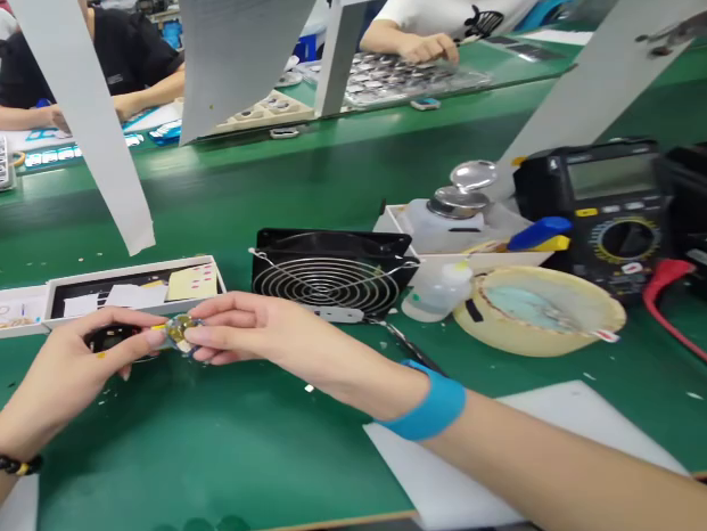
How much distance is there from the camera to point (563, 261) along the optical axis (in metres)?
0.46

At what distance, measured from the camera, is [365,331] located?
40.3 centimetres

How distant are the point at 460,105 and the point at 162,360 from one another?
860mm

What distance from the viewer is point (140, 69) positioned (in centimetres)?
75.0

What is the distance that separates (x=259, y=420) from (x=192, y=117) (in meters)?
0.43

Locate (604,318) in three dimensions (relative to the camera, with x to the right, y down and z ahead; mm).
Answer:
(173, 53, 422)

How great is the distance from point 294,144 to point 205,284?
53.0 cm

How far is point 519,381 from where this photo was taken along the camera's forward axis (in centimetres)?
40.4

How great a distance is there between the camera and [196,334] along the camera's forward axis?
0.836 ft

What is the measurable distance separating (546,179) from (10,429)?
50.4 cm

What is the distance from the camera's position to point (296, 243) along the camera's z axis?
1.108 feet

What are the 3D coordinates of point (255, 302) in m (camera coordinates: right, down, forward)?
(-0.070, 0.040, 0.293)

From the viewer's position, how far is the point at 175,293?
371 millimetres

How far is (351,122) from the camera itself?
2.695 ft

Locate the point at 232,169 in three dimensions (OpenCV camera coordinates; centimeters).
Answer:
(-21.5, -26.1, 71.1)

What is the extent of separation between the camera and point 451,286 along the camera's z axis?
0.38 metres

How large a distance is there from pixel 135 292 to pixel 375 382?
261 millimetres

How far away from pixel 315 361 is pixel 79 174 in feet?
2.13
